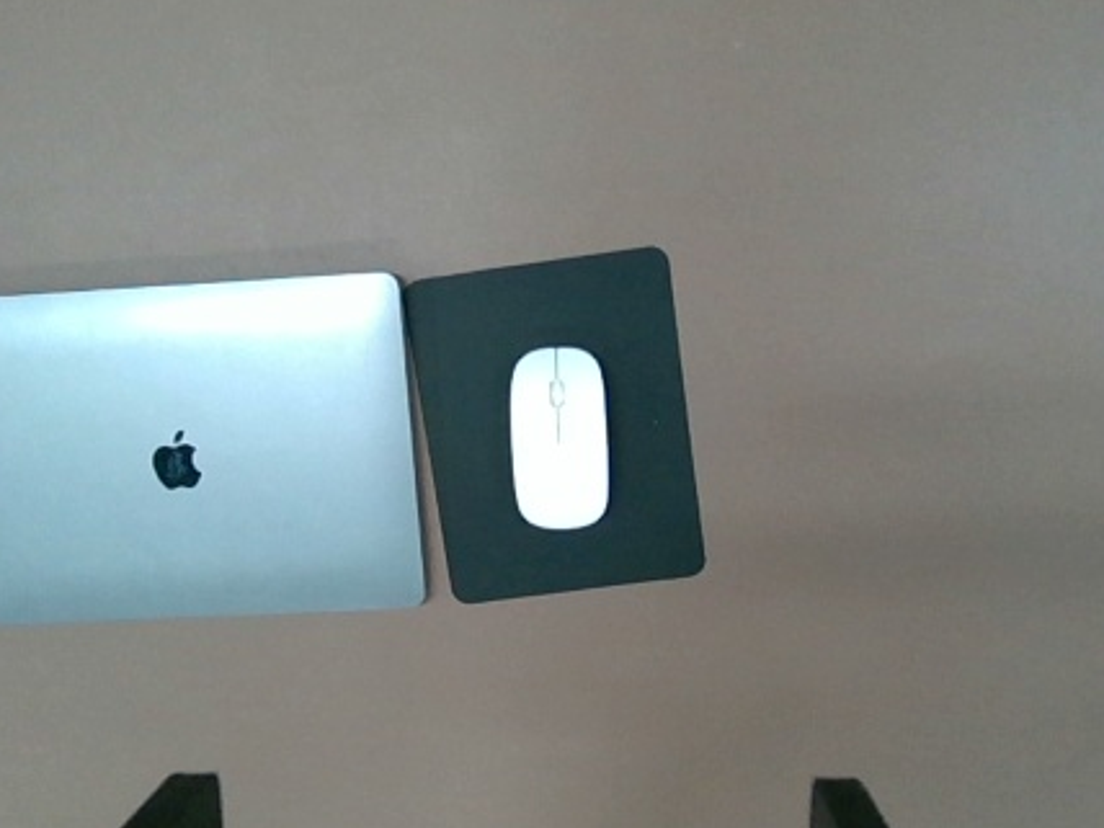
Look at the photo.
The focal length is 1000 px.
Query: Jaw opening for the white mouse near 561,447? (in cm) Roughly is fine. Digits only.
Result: 6
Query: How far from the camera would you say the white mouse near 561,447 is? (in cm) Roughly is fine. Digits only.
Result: 61
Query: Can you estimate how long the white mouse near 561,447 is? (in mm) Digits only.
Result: 113
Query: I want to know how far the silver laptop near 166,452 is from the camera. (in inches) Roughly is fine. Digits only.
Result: 25
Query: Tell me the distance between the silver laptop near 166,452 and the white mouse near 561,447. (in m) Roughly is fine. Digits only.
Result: 0.25
